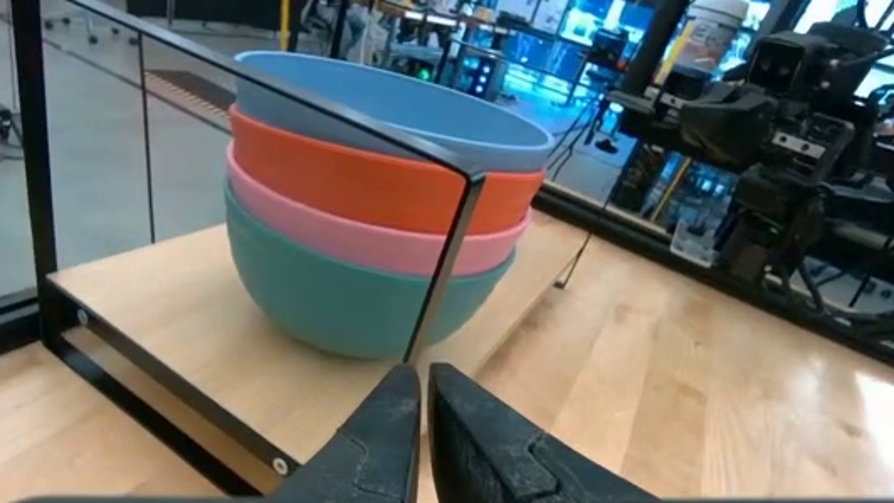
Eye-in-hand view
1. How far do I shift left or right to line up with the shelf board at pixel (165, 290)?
left by 12.4 centimetres
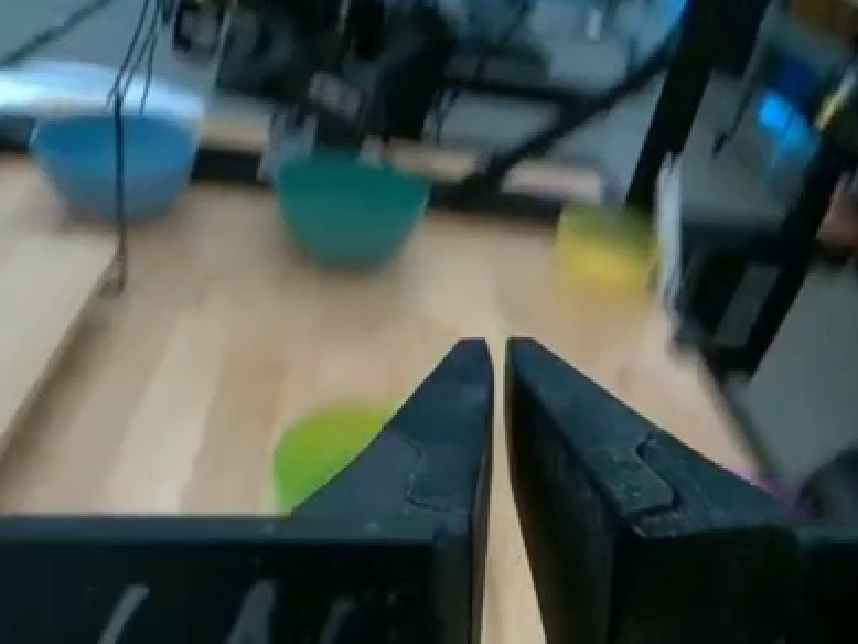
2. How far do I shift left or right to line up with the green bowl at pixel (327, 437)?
left by 8.4 centimetres
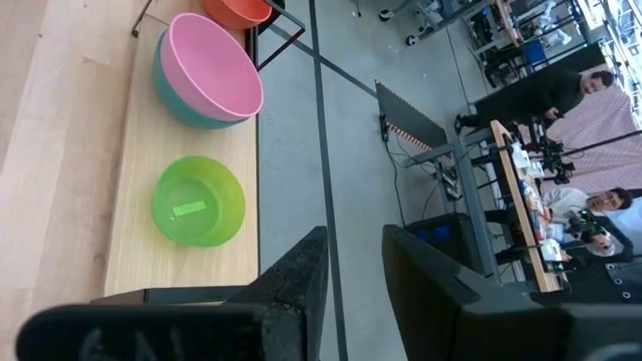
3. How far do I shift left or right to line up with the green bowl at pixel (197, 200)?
left by 18.5 centimetres
